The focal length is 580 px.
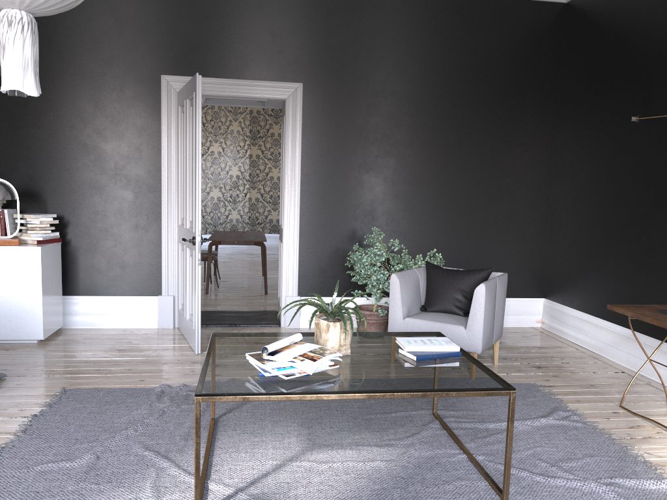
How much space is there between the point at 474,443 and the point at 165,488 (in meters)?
1.73

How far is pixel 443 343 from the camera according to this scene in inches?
127

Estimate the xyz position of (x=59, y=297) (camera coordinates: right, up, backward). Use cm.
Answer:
(-266, -35, -561)

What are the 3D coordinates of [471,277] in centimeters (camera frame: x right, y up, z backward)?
(114, -13, -477)

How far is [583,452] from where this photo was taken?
3.30 meters

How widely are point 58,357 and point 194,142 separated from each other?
2128mm

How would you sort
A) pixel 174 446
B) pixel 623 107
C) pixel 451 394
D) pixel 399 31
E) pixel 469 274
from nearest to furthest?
pixel 451 394 → pixel 174 446 → pixel 469 274 → pixel 623 107 → pixel 399 31

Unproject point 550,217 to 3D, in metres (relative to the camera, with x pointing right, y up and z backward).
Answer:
(2.41, 0.49, -6.42)

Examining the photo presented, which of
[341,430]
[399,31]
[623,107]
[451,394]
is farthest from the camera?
[399,31]

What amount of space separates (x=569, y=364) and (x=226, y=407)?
3.07 meters

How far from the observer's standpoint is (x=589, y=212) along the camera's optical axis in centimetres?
570

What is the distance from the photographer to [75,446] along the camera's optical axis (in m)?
3.17

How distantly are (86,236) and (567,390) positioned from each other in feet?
15.1

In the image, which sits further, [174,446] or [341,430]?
[341,430]

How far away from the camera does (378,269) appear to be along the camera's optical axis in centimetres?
541

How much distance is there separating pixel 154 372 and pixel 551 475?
2961 millimetres

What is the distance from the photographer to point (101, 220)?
5761 millimetres

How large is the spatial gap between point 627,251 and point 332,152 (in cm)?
295

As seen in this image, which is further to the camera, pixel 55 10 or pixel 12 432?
pixel 12 432

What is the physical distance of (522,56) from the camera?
616 centimetres

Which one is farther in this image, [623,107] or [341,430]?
[623,107]

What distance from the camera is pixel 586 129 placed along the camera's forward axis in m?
5.76

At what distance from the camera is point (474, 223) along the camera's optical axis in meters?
6.31
